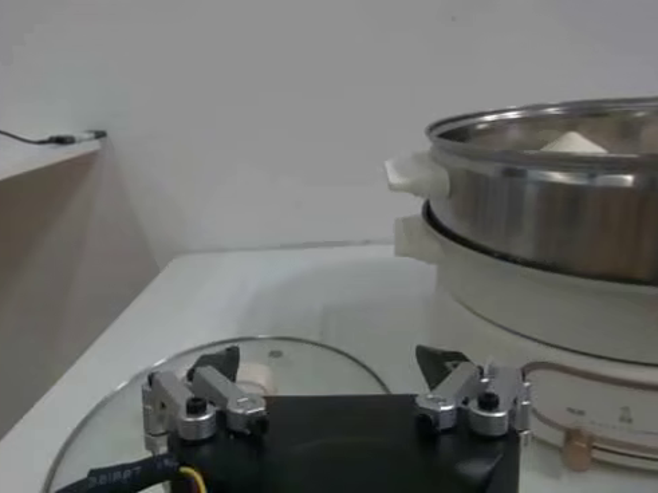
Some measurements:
What is the depth value of pixel (547, 139), in mm? 471 mm
Of pixel (81, 193) and pixel (452, 40), is the latter farther from the camera? Answer yes or no. No
Distance from camera to pixel (247, 292): does it exceed 950 mm? Answer yes or no. No
Find which of pixel (95, 82) and pixel (18, 268) lies farther from the camera. Pixel (18, 268)
In the actual world, pixel (547, 139) is how far from pixel (81, 193), in mm? 706 mm
What's the camera depth reading for pixel (607, 130), in mm? 454 mm
